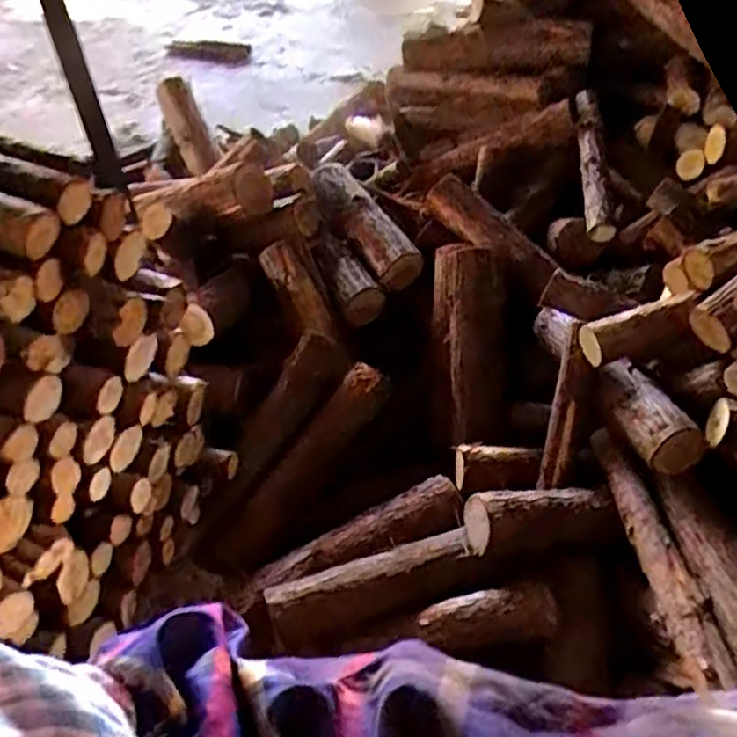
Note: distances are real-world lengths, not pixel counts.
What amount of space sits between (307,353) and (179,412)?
1.286 feet

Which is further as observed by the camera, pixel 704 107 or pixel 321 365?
pixel 704 107

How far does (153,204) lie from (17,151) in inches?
29.26

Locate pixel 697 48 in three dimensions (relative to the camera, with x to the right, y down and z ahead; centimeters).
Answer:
(88.9, -86.3, 189.3)

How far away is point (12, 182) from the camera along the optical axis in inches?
38.42

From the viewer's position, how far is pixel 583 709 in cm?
25.0

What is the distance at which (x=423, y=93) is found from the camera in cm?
209.8

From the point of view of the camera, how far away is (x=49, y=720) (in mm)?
222

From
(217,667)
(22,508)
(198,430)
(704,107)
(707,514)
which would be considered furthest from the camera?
(704,107)

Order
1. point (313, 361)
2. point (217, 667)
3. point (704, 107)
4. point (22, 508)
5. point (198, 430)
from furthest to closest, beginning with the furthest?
1. point (704, 107)
2. point (313, 361)
3. point (198, 430)
4. point (22, 508)
5. point (217, 667)

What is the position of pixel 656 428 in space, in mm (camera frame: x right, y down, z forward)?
(502, 105, 1223)

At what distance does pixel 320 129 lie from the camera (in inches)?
98.81

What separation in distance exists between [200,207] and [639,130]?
1197 mm

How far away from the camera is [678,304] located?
48.78 inches

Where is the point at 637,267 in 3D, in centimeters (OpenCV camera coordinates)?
(63.7, -23.9, 166.2)

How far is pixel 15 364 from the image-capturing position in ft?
3.060

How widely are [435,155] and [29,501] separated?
144.8 centimetres

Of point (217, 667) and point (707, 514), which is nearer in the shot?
point (217, 667)

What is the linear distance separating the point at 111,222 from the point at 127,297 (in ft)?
0.398

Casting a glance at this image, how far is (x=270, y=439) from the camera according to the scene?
1.658 meters

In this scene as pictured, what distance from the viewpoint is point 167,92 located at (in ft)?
7.601

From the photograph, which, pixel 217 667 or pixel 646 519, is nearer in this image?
pixel 217 667

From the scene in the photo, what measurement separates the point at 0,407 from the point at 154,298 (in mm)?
275
